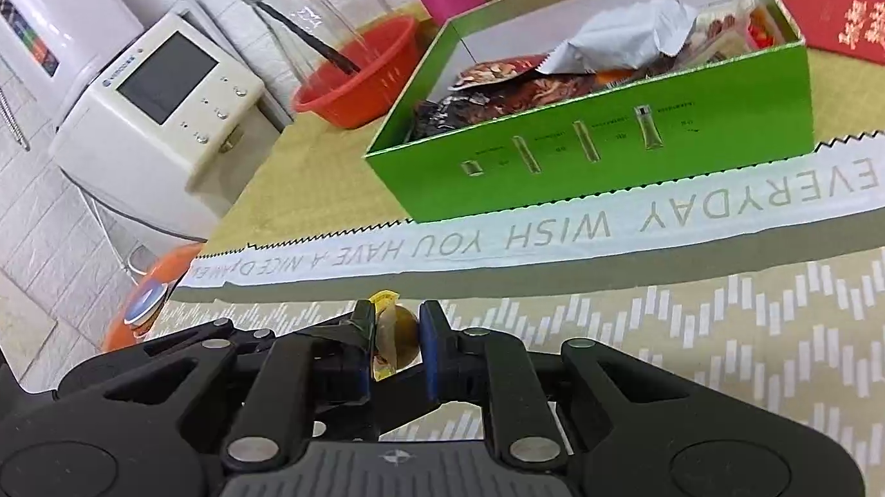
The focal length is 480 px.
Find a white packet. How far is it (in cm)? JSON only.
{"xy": [626, 37], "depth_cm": 23.5}
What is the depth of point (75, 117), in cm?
64.8
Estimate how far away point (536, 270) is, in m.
0.254
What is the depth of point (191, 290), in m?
0.510
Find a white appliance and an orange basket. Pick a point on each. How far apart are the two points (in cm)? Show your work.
White appliance: pixel (161, 127), depth ≈ 63.4 cm
Orange basket: pixel (347, 101), depth ≈ 51.7 cm
Gap in the image plane ≈ 28.8 cm
Depth gap = 63.4 - 51.7 = 11.7 cm
Straight-line distance = sqrt(gap in the image plane^2 + depth gap^2) = sqrt(28.8^2 + 11.7^2) = 31.1 cm
